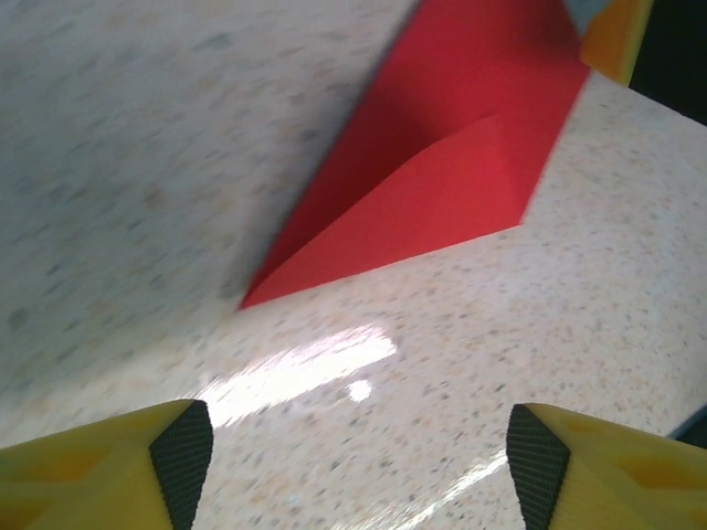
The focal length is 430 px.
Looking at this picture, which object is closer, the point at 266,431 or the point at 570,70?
the point at 266,431

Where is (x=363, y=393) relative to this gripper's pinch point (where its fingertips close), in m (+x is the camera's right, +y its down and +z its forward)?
(0.003, 0.016, 0.075)

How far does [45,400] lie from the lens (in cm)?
11.8

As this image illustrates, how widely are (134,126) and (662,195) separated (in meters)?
0.283

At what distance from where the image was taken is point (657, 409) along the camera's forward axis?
0.920 ft

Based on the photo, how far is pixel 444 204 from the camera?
0.578 ft

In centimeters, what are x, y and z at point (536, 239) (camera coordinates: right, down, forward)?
(8.8, -1.2, 20.6)

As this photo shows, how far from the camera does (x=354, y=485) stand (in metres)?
0.170

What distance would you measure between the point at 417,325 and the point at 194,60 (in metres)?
0.123

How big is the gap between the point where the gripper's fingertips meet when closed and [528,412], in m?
0.035

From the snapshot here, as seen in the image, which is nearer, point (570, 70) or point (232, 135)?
point (232, 135)

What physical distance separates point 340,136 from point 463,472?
0.523 feet

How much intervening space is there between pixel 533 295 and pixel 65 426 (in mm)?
194

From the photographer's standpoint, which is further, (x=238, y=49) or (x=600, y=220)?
(x=600, y=220)

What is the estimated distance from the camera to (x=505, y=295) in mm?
200

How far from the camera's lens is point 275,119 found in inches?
5.51

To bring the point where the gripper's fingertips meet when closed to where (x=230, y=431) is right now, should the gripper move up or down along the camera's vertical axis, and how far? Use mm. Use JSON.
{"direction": "down", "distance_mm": 22}

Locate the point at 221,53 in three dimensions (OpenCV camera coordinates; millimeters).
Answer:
(-40, -64, 130)

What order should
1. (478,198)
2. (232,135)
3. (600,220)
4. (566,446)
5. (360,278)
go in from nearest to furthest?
(566,446) < (232,135) < (360,278) < (478,198) < (600,220)

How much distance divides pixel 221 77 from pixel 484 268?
0.130m

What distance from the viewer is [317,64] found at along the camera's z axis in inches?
5.70

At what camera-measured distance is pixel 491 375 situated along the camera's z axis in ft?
0.660

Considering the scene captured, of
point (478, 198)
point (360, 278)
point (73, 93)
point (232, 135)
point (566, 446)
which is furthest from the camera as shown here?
point (478, 198)

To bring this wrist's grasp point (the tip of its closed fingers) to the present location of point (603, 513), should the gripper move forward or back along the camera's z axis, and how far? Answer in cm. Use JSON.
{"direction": "back", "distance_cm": 3.4}

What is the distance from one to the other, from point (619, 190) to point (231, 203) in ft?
0.693

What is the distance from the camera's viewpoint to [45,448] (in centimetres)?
6.9

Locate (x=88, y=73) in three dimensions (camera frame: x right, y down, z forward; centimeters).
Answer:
(-7.1, -5.1, 11.5)
